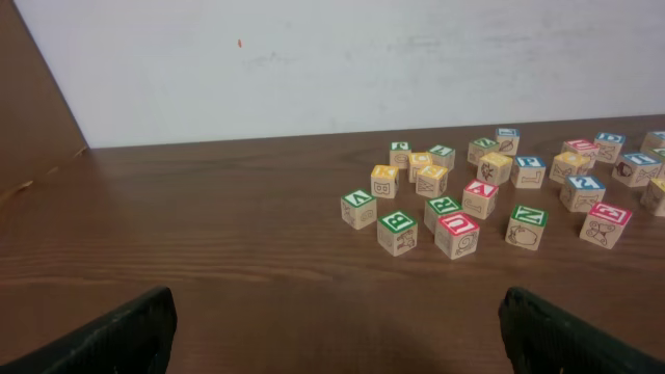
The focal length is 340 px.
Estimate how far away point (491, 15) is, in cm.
50.9
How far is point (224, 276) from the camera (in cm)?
33.4
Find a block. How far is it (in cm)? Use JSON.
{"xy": [606, 221], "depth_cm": 31.3}
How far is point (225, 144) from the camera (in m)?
0.620
